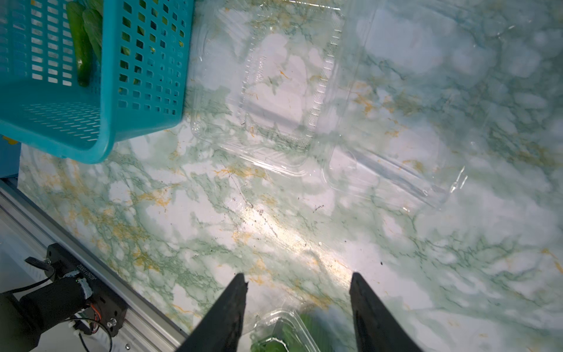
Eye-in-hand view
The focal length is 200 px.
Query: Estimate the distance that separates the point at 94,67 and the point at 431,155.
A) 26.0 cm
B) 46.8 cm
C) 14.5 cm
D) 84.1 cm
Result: B
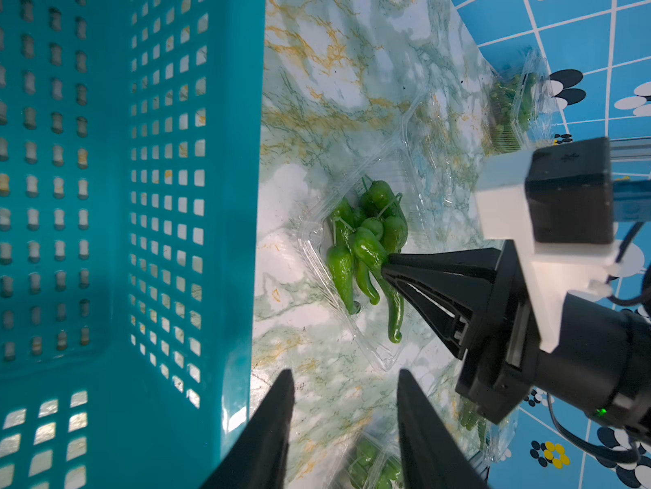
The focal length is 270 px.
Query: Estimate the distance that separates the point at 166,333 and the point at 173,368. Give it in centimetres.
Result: 1.6 cm
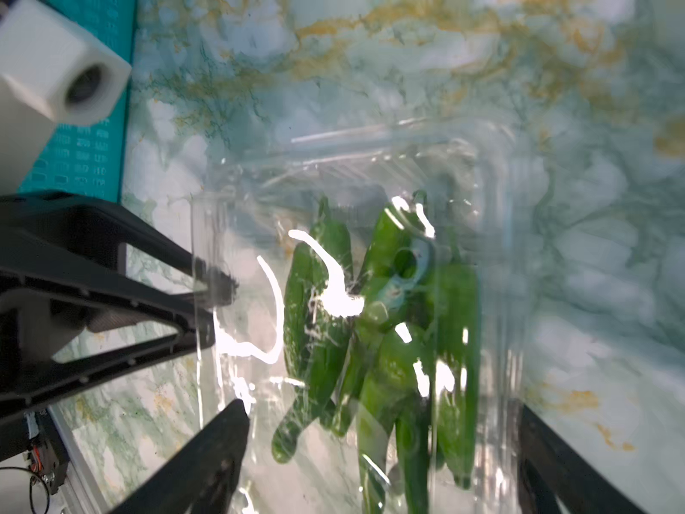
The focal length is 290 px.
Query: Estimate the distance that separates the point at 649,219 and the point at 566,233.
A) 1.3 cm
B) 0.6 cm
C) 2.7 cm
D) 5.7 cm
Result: C
